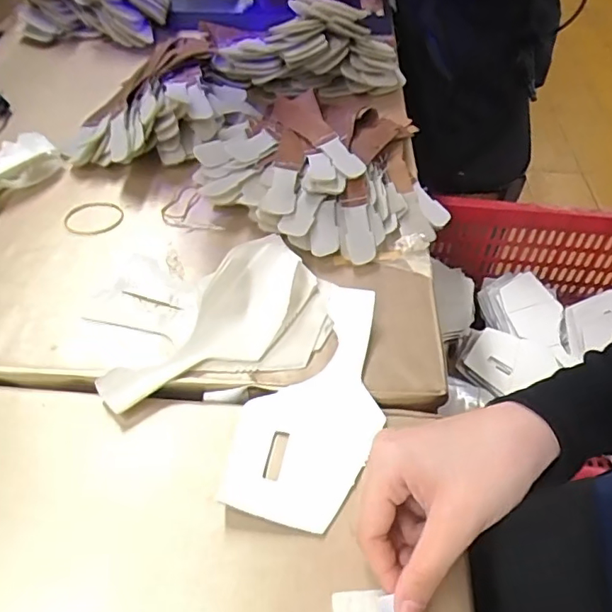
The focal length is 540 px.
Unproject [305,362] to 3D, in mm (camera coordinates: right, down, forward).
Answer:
(0, 41, 397)

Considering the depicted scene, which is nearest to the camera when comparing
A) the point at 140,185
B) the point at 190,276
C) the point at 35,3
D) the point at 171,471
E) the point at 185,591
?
the point at 185,591

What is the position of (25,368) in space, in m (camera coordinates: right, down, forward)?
(-0.201, 0.045, 0.389)

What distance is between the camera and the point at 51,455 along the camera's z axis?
357 mm

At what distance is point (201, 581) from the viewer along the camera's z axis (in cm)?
30.8

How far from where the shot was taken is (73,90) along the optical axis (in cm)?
66.8

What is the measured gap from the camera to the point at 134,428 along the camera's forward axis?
0.365 m

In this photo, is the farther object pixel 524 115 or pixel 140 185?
pixel 524 115

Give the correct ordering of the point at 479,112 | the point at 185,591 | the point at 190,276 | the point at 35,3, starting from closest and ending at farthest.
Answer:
the point at 185,591 → the point at 190,276 → the point at 35,3 → the point at 479,112

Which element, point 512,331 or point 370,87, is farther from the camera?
point 512,331

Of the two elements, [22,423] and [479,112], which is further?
[479,112]

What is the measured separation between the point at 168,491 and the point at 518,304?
2.109 ft

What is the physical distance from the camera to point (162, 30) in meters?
0.730

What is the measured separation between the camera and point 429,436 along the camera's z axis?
287 millimetres

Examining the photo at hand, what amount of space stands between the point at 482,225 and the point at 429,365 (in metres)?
0.465

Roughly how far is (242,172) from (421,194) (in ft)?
0.555

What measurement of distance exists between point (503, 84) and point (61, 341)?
0.768 metres

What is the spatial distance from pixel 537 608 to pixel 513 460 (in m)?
0.201

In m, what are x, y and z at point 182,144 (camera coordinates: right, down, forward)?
(-0.126, -0.165, 0.554)

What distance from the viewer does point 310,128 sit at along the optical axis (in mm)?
518

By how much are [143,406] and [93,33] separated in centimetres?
58.1

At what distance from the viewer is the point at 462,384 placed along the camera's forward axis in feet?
2.229

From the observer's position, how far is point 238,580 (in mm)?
308
